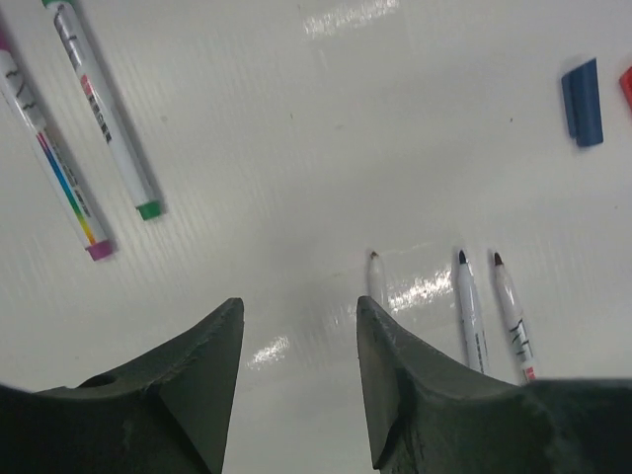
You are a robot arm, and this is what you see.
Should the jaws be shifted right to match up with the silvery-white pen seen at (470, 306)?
yes

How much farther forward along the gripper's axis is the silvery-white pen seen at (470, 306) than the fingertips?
I'd say 3.0 cm.

